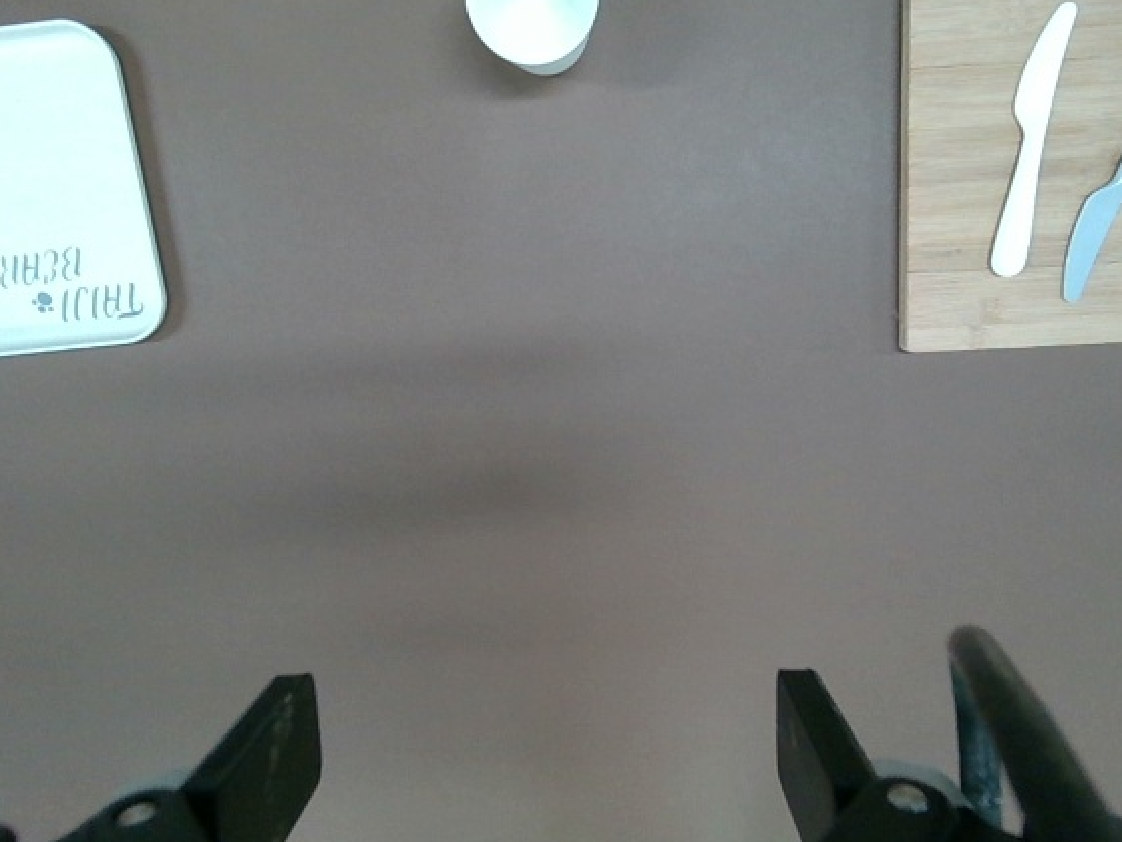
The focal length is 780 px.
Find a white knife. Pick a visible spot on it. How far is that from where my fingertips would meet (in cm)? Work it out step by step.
Where the fingertips would meet: pixel (546, 682), depth ≈ 16.4 cm
White knife: pixel (1038, 85), depth ≈ 49.9 cm
Ahead = object depth - fingertip depth = 49.9 - 16.4 = 33.5 cm
Right of the fingertips ≈ 29.6 cm
Down from the fingertips ≈ -26.3 cm
Total distance = √(ahead² + right² + down²) = √(33.5² + 29.6² + (-26.3)²) = 51.9 cm
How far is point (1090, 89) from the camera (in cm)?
50.0
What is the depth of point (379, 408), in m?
0.574
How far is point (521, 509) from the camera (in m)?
0.584
